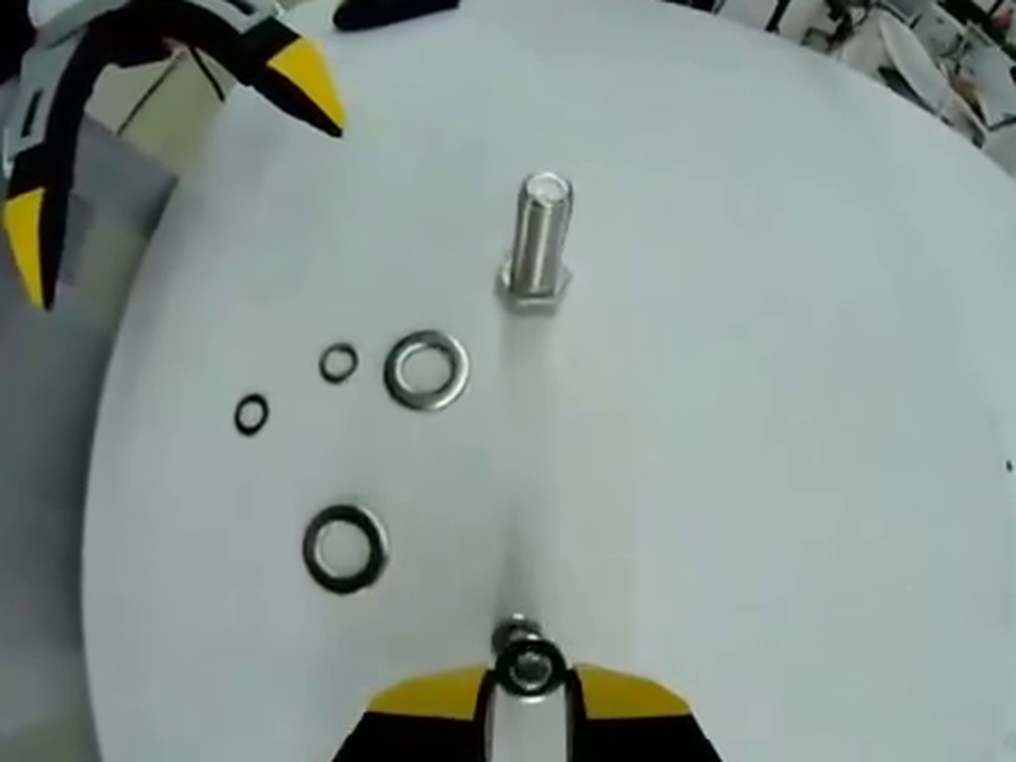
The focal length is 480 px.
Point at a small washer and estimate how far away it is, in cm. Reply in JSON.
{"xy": [423, 340], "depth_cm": 20.4}
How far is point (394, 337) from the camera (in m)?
0.205
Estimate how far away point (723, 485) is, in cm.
19.5
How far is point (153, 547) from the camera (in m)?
0.179
